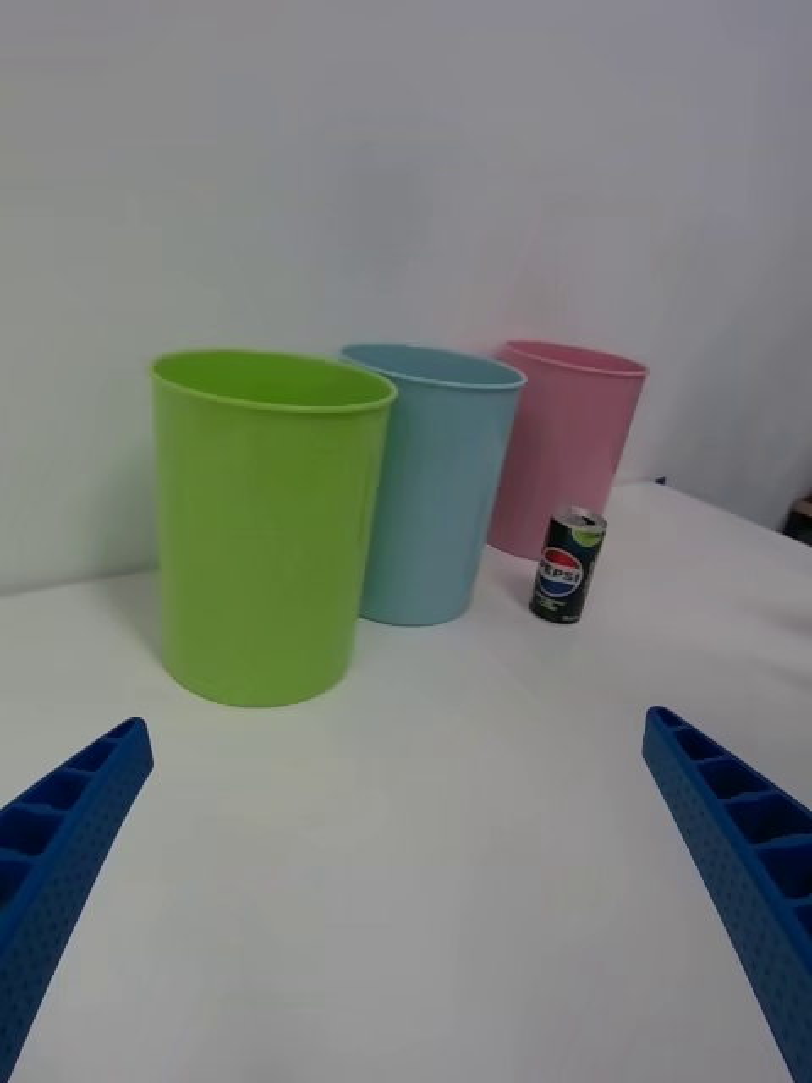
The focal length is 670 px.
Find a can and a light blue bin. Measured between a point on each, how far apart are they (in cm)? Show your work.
Can: pixel (570, 550), depth ≈ 57.7 cm
Light blue bin: pixel (449, 434), depth ≈ 49.6 cm
Difference in the image plane ≈ 14.2 cm
Depth difference = 57.7 - 49.6 = 8.1 cm
Distance = √(difference in the image plane² + depth difference²) = √(14.2² + 8.1²) = 16.3 cm
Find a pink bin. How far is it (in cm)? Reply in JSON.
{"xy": [570, 427], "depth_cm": 65.8}
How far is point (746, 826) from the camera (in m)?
0.11
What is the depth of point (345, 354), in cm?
59.6
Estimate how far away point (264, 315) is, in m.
0.56
